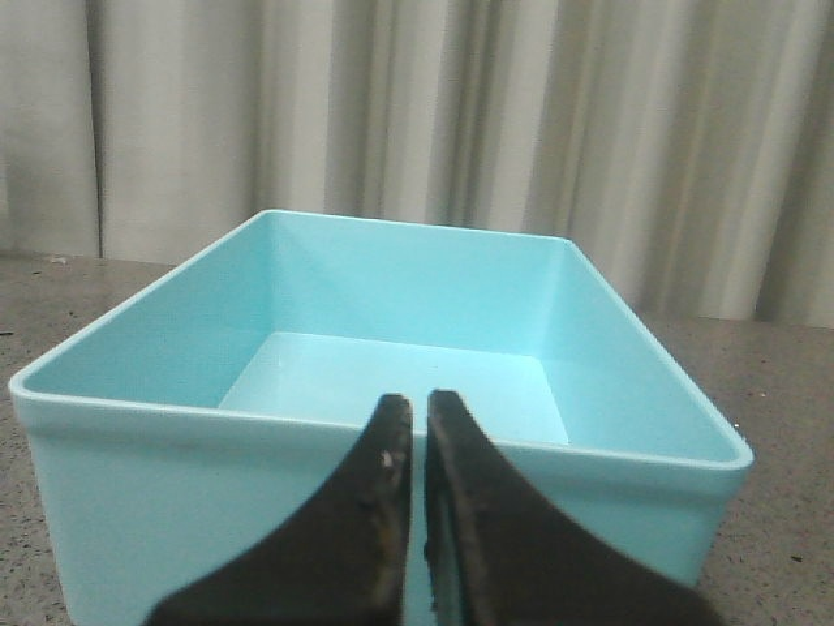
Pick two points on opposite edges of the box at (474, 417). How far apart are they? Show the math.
True size ≈ 23.2 cm
Edges: (20, 419), (721, 416)
Size in pixels = √((721 - 20)² + (419 - 416)²) = 701 px
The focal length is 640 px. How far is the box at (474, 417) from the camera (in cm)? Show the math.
Distance = focal length × true size / size in pixels = 640 × 23.2 / 701 = 21.2 cm
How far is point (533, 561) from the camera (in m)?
0.062
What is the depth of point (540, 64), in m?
0.621
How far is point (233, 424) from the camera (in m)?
0.200
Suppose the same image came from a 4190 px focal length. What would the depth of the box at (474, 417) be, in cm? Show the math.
Distance = focal length × true size / size in pixels = 4190 × 23.2 / 701 = 138.7 cm
